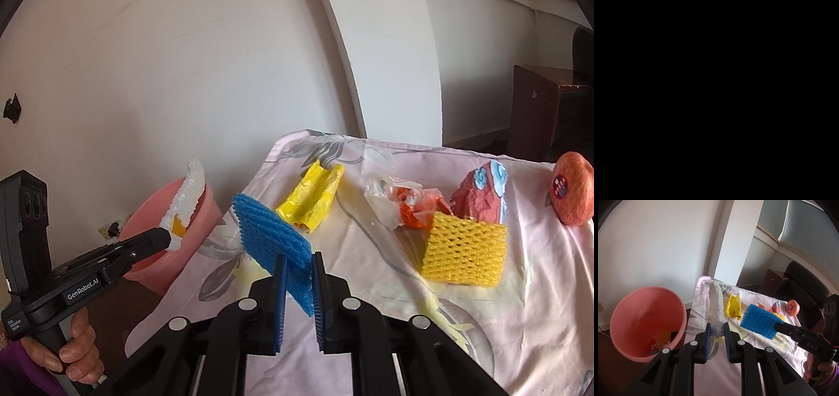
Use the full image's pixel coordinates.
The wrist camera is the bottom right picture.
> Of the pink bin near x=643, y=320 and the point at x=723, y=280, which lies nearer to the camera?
The closer one is the pink bin near x=643, y=320.
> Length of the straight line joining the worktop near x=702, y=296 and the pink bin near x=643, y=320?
Somewhere around 24.9 cm.
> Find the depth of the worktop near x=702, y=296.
30.5 cm.
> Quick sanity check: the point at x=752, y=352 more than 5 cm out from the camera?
yes
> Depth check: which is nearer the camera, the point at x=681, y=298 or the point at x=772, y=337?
Closer: the point at x=772, y=337
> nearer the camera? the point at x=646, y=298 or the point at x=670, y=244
The point at x=646, y=298 is the nearer one.
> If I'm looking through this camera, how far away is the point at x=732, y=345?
The camera is 7.7 cm from the point at x=732, y=345.
